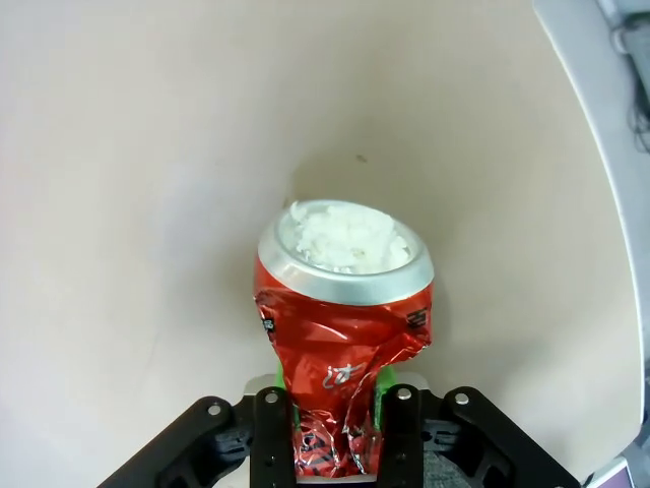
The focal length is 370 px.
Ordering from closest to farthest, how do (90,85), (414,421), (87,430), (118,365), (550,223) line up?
(414,421), (90,85), (550,223), (118,365), (87,430)

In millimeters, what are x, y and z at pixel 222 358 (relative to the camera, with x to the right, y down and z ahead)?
(-49, 51, 169)

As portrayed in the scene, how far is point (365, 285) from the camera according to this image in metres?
0.095

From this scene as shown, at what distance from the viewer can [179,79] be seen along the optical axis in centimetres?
11.7

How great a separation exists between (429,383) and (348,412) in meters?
0.092

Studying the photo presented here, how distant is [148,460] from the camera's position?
0.074m

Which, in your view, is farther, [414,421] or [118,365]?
[118,365]

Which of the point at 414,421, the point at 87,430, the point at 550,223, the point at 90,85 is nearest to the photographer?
the point at 414,421

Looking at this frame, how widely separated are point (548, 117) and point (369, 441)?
0.142 m

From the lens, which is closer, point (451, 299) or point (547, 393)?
point (451, 299)

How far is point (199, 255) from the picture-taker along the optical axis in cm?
14.6

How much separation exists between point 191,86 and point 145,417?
18.2 centimetres

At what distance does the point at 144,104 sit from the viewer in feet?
0.392

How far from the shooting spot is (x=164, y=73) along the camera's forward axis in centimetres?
11.5

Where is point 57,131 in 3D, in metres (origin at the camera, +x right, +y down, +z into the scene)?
(-0.111, -0.050, 0.120)

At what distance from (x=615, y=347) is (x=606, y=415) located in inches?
3.46

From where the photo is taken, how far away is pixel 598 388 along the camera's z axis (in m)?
0.203

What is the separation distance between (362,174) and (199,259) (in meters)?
0.074

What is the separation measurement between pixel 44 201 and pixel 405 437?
0.553 ft

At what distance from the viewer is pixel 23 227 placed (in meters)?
0.135

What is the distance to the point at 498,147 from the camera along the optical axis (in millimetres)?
133

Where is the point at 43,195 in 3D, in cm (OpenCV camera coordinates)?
(-12.6, -2.5, 13.0)

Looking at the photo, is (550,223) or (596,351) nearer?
(550,223)
